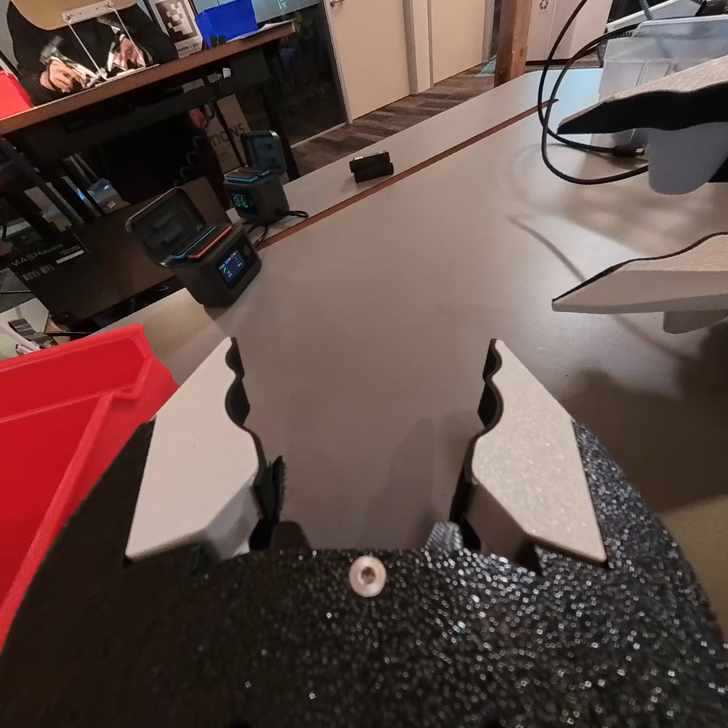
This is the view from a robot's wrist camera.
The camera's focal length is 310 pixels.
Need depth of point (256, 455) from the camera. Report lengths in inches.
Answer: 2.9 in
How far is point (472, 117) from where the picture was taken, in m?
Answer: 0.520 m
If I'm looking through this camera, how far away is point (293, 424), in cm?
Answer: 20.2 cm
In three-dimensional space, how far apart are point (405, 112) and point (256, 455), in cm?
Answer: 426.1 cm
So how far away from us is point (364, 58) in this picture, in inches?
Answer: 128.9 in
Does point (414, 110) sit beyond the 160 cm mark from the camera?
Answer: Yes
